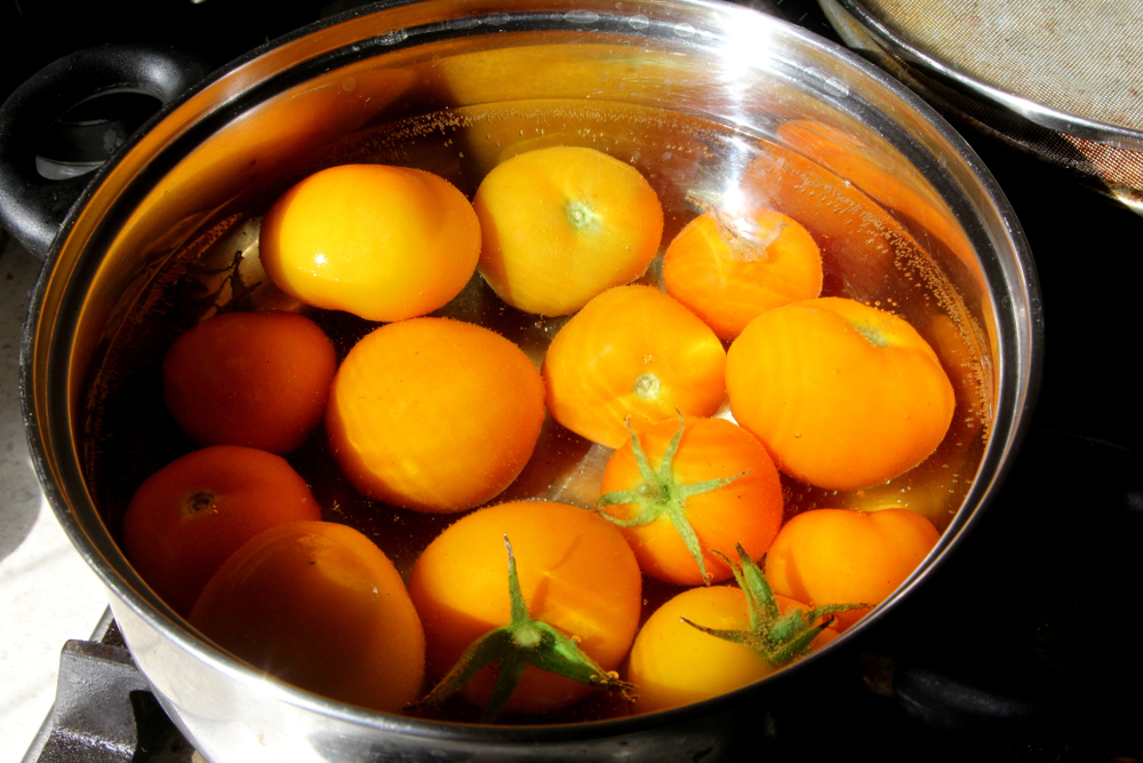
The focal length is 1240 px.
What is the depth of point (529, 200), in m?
0.409
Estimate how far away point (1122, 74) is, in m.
0.424
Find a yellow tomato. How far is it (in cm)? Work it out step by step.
Location: (318, 613)
Endpoints: (220, 567), (423, 664)
Span in pixels = sqrt((423 - 220)^2 + (664 - 567)^2) = 225 px
True span: about 5.6 cm
Depth = focal length * true span / span in pixels = 1240 * 5.6 / 225 = 30.9 cm
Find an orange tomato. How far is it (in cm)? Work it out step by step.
Location: (551, 590)
Endpoints: (414, 597), (640, 586)
Span in pixels = sqrt((640 - 414)^2 + (597 - 586)^2) = 226 px
True span: about 6.0 cm
Depth = focal length * true span / span in pixels = 1240 * 6.0 / 226 = 32.9 cm
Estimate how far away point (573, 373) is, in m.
0.386
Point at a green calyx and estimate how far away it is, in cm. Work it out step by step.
Location: (520, 654)
Endpoints: (413, 705), (630, 684)
Span in pixels = sqrt((630 - 413)^2 + (705 - 684)^2) = 218 px
True span: about 5.5 cm
Depth = focal length * true span / span in pixels = 1240 * 5.5 / 218 = 31.3 cm
